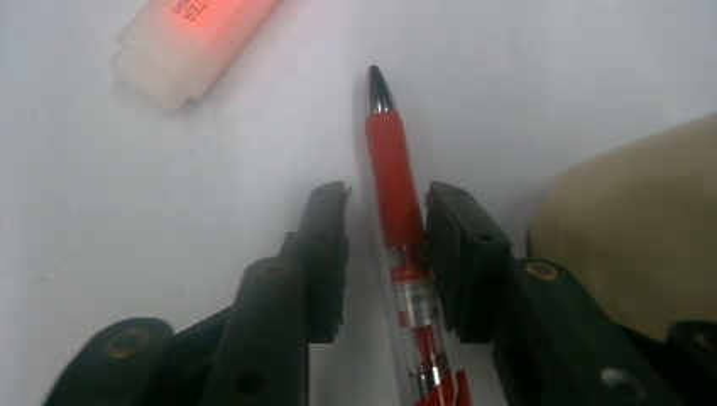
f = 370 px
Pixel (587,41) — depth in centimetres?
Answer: 12.7 centimeters
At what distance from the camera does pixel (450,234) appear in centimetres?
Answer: 7.9 centimeters
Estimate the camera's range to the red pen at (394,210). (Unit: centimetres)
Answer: 10.5 centimeters
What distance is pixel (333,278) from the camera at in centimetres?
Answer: 7.2 centimeters
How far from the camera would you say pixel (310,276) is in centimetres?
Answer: 7.2 centimeters
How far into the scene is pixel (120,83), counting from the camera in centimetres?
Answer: 11.0 centimeters
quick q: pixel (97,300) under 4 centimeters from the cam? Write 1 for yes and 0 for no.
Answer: 0
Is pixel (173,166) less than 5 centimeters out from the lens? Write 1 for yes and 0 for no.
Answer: 0
